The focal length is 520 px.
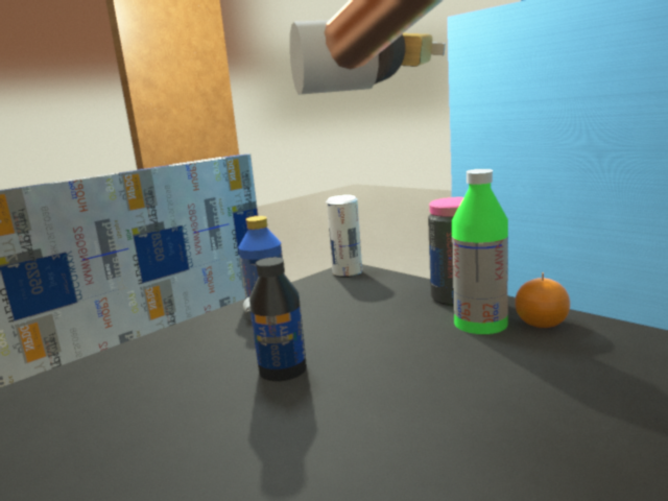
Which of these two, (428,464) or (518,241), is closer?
(428,464)

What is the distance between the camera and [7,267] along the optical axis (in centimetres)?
86.1

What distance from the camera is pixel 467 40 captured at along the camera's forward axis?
1090 mm

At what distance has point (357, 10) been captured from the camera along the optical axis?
350 millimetres

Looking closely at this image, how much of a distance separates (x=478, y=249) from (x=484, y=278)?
36 millimetres

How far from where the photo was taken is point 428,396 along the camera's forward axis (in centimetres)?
51.7

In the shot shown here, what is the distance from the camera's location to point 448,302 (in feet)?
2.389

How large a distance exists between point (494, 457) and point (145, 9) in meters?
1.690

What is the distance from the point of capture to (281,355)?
0.562 m

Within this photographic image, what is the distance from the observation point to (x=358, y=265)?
0.893 meters

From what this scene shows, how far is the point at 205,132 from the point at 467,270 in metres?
1.427

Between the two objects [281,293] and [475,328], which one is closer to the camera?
[281,293]

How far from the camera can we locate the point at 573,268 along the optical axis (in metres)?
1.044

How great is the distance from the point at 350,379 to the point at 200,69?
1.525 m

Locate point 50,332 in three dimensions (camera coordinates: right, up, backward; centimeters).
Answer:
(-50.1, -14.5, -92.0)

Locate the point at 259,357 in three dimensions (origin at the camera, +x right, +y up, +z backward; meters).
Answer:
(-0.082, -0.118, -0.574)

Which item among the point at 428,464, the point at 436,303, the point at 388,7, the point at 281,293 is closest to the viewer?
the point at 388,7
